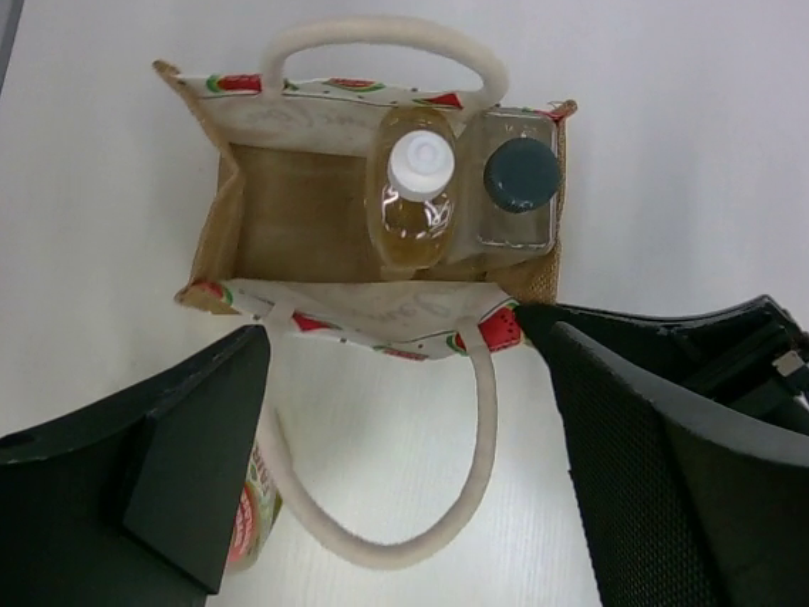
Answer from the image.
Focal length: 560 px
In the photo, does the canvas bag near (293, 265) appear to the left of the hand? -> Yes
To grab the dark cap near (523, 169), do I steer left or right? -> Right
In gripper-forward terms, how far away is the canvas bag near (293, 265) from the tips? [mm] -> 191 millimeters
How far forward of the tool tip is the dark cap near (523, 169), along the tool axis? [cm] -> 12.5 centimeters
